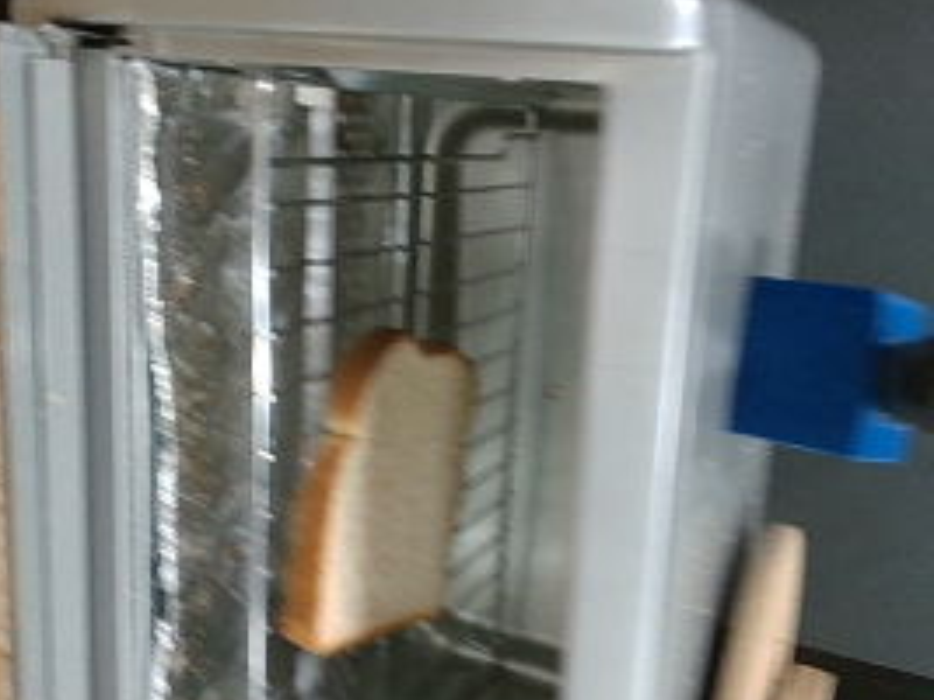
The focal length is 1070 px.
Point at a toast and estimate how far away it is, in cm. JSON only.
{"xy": [376, 491], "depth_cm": 34.8}
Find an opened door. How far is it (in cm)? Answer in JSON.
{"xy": [26, 344], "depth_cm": 31.3}
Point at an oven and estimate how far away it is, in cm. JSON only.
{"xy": [690, 169], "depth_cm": 26.4}
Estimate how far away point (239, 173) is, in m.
0.388
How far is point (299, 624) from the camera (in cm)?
32.9
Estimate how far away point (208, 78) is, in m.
0.361
